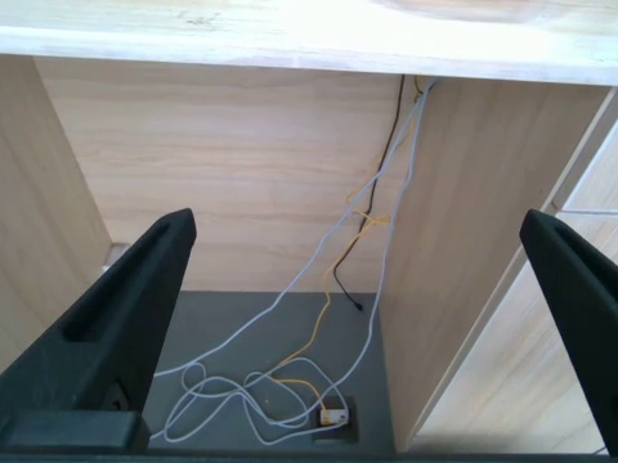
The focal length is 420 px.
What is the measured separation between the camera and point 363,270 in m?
1.250

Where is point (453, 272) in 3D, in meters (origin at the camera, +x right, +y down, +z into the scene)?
(0.235, 0.066, 0.699)

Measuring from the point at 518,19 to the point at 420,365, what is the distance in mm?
684

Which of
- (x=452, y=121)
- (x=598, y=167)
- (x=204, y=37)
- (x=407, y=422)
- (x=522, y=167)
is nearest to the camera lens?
(x=204, y=37)

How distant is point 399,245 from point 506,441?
47.3cm

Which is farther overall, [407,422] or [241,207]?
[241,207]

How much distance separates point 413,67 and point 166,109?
0.726m

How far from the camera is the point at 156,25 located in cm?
31.2

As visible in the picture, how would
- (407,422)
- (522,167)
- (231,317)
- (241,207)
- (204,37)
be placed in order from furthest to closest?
(231,317) → (241,207) → (407,422) → (522,167) → (204,37)

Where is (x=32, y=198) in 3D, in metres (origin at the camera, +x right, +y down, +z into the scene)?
(-0.515, -0.061, 0.849)

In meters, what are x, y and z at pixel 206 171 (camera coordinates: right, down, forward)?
(-0.234, -0.137, 1.024)

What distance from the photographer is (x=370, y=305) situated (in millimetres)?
1290

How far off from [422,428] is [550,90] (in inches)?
26.30

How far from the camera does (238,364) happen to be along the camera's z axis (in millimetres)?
1180

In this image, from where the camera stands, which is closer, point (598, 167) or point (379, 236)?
point (598, 167)

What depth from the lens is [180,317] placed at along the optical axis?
1.277 m

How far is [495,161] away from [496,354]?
0.278 metres

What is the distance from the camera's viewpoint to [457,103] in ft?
2.300

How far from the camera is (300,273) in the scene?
127.1 centimetres

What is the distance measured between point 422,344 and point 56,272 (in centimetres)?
75.1

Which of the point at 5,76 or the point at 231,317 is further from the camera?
the point at 231,317

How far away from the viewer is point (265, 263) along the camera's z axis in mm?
1248

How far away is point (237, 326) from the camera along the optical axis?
1253mm
